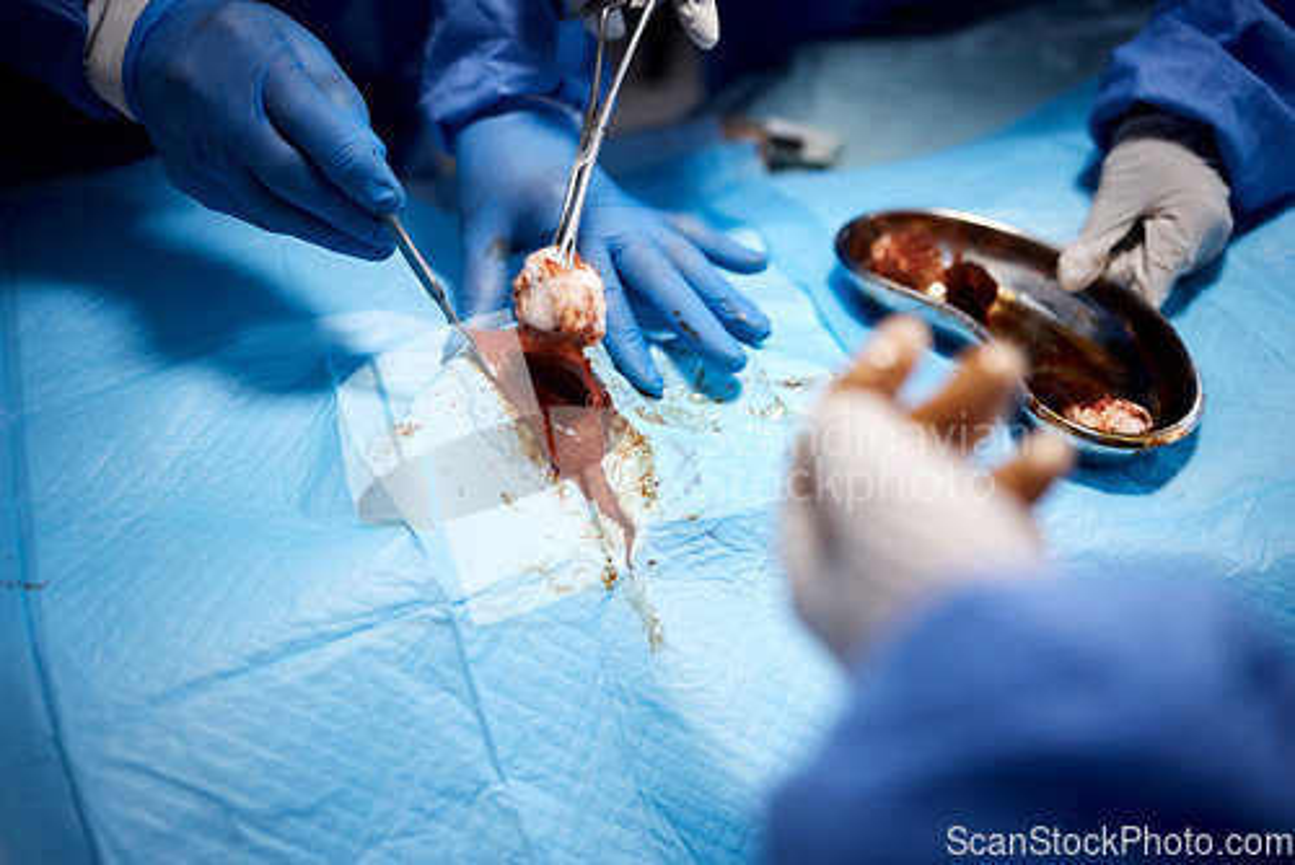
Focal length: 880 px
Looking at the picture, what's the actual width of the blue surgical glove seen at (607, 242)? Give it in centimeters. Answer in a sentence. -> I'd put it at 10.4 centimeters.
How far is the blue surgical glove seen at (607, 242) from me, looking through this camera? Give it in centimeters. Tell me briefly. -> Roughly 48.1 centimeters from the viewpoint.
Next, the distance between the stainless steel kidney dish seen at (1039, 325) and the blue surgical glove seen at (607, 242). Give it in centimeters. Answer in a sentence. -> That's roughly 26.0 centimeters.
